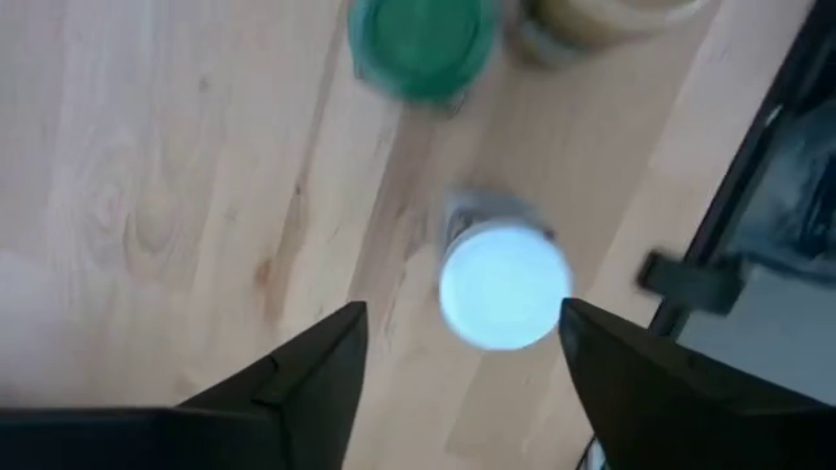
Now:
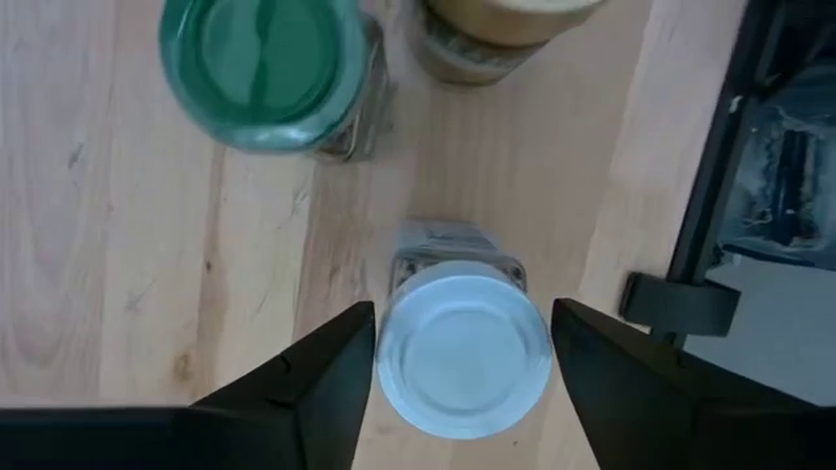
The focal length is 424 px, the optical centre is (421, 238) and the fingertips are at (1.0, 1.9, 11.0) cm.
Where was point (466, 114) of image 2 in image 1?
[532, 95]
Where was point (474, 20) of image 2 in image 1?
[568, 18]
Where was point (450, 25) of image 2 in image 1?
[545, 17]
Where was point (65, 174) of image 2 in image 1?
[196, 96]
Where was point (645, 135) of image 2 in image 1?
[686, 135]
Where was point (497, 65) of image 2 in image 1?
[573, 56]
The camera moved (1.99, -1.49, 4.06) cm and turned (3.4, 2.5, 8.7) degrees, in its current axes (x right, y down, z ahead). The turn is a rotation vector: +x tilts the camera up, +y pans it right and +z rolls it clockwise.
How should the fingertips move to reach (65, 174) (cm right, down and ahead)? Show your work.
In image 1: (196, 96)
Lens distortion: small
Corrected for the turn = (196, 96) rotated by (-3.4, -2.5, -8.7) degrees = (158, 157)
Shift in x = 158 - 65 = 93 px
Pixels from centre = 158 - 421 = -263 px
Depth = (focal length · move right - pixels from centre · move ahead) / shift = (424 · 1.99 - (-263) · 4.06) / 93 = (843.76 - (-1067.78)) / 93 = 1911.54 / 93 = 20.6 cm
Right of the camera ≈ -17.5 cm
Down from the camera ≈ -3.2 cm
From the fingertips = (right, down, depth) - fingertips = (-17.5, -3.2, 20.6) - (1.0, 1.9, 11.0) = (-18.5, -5.1, 9.6) cm
Would closing now pinch that exact spot? no
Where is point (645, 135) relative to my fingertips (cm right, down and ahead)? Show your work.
In image 1: (686, 135)
Lens distortion: small
Corrected for the turn = (686, 135) rotated by (-3.4, -2.5, -8.7) degrees = (642, 128)
Shift in y = 128 - 135 = -7 px, too small to triangulate
Estimated depth ≈ 20.9 cm
Right of the camera ≈ 11.2 cm
Down from the camera ≈ -5.2 cm
From the fingertips = (right, down, depth) - fingertips = (11.2, -5.2, 20.9) - (1.0, 1.9, 11.0) = (10.2, -7.1, 9.9) cm
Would closing now pinch that exact spot? no
